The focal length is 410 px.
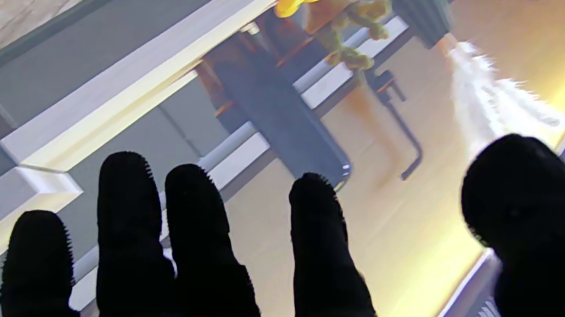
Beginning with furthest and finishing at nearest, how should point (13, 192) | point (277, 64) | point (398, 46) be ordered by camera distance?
point (398, 46) > point (277, 64) > point (13, 192)

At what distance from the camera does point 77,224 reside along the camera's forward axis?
0.440 meters

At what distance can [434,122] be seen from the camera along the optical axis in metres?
0.685

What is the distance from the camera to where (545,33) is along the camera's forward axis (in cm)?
84.0

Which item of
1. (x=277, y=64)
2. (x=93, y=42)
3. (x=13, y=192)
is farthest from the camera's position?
(x=277, y=64)

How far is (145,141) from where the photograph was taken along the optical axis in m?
0.485

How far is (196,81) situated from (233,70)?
5.3 centimetres

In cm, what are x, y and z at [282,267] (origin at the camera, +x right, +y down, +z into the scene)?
(-0.1, 14.3, 53.4)

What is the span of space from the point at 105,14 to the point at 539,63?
29.96 inches

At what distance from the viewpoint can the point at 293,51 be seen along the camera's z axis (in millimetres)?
588

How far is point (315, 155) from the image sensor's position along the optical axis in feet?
1.902

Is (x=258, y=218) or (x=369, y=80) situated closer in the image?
(x=258, y=218)

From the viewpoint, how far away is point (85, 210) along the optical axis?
444mm

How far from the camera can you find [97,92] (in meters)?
0.470

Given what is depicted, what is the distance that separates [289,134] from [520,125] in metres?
0.453

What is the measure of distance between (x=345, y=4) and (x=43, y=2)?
41.7 centimetres

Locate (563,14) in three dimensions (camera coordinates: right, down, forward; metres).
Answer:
(0.540, -0.278, 0.871)

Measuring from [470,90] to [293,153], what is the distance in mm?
356

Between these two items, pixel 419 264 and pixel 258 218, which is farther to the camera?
pixel 419 264

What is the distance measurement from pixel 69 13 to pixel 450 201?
0.604 meters

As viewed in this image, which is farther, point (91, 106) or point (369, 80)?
point (369, 80)

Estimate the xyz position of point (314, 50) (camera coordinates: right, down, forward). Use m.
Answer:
(0.044, -0.154, 0.603)

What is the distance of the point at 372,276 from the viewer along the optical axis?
1.946ft
